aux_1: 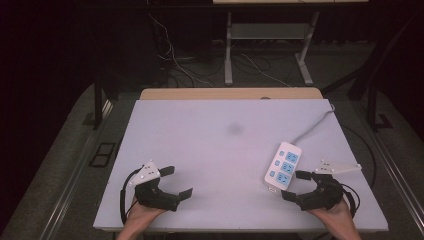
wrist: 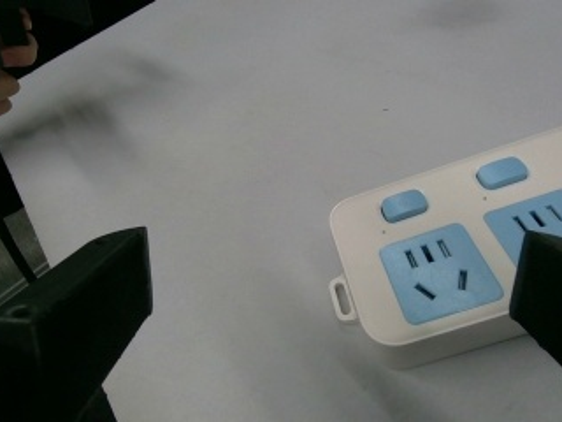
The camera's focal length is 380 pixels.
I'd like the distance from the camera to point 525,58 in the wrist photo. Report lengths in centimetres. 23.5 cm
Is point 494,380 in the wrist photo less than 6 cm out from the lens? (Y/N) N
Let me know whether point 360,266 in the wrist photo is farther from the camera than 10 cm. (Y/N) Y
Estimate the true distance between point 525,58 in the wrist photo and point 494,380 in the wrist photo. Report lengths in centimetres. 20.1 cm
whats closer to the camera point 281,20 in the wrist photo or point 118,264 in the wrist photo Point 118,264 in the wrist photo
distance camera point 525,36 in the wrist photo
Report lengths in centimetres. 24.8 cm
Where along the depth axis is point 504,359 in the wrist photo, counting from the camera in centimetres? 13.9 cm
